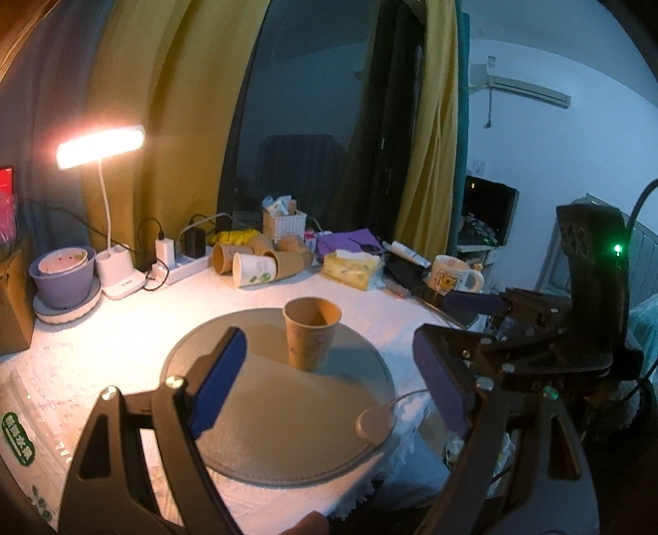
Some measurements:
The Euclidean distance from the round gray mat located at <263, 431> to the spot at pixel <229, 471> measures 6.2 centimeters.
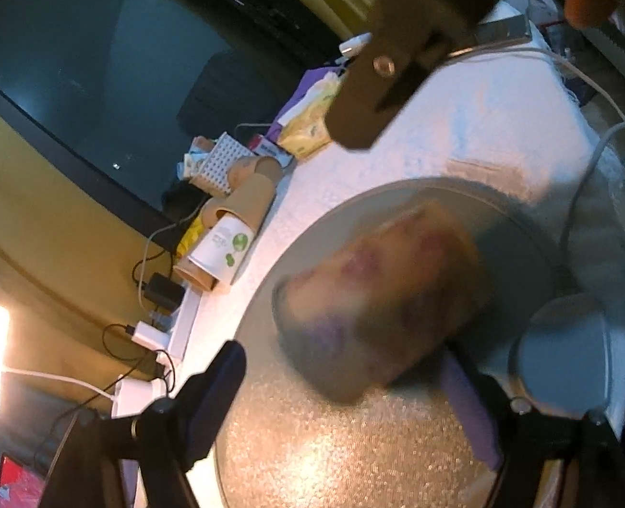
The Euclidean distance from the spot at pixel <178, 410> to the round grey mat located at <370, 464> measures 10.5 centimeters.
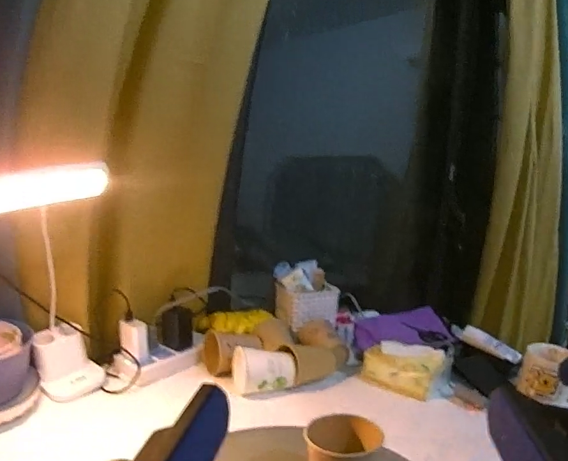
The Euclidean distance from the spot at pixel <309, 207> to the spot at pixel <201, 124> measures 41.2 centimeters.
